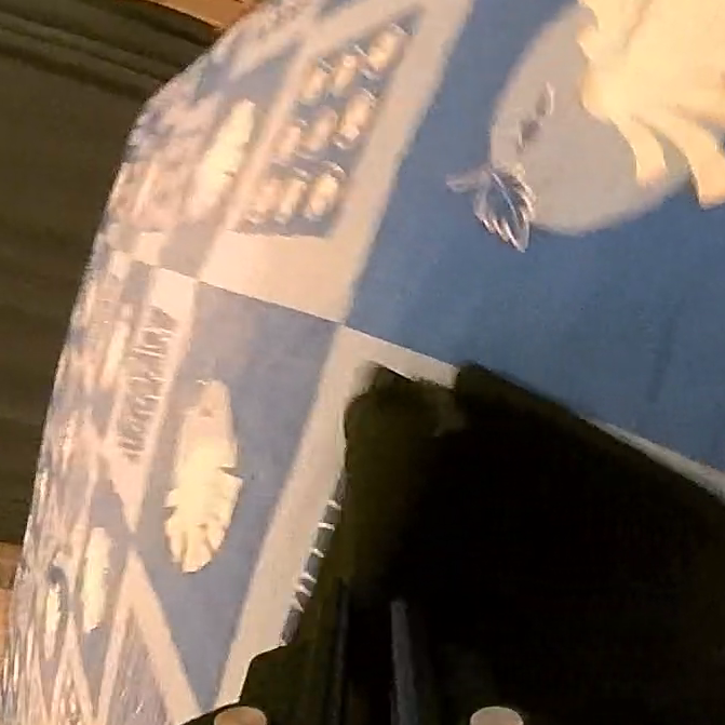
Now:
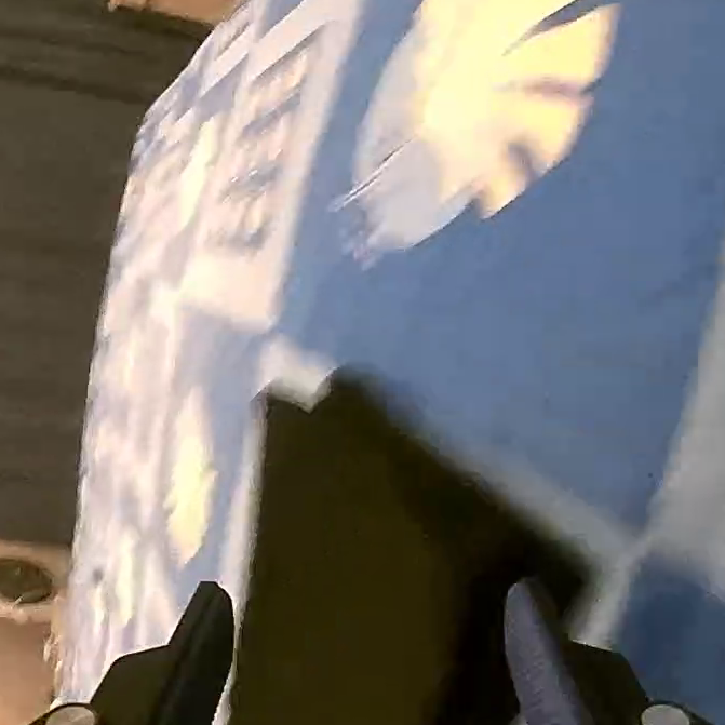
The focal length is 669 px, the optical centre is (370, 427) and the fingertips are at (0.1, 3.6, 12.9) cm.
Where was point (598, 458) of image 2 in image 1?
out of view
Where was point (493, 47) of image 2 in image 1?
[689, 39]
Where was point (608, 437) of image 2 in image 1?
out of view
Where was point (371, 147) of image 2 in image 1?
[507, 124]
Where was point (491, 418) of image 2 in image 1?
[703, 424]
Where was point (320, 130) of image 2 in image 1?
[422, 110]
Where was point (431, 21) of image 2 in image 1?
[594, 6]
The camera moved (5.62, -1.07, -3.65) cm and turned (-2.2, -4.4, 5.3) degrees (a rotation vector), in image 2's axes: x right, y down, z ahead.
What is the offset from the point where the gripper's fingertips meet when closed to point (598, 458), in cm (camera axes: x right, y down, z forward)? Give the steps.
In image 1: out of view, so can't triangulate
Depth ≈ 13.9 cm
Right of the camera ≈ 4.9 cm
Down from the camera ≈ 0.7 cm
Offset = (right, down, depth) - fingertips = (4.9, 0.7, 13.9) - (0.1, 3.6, 12.9) = (4.8, -2.9, 1.0) cm
Between the fingers? no
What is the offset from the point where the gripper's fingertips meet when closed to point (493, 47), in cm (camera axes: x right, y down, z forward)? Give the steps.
In image 1: (689, 39)
Lens distortion: too large to triangulate
Depth ≈ 18.6 cm
Right of the camera ≈ 3.9 cm
Down from the camera ≈ -12.1 cm
Offset = (right, down, depth) - fingertips = (3.9, -12.1, 18.6) - (0.1, 3.6, 12.9) = (3.8, -15.7, 5.7) cm
Between the fingers? no
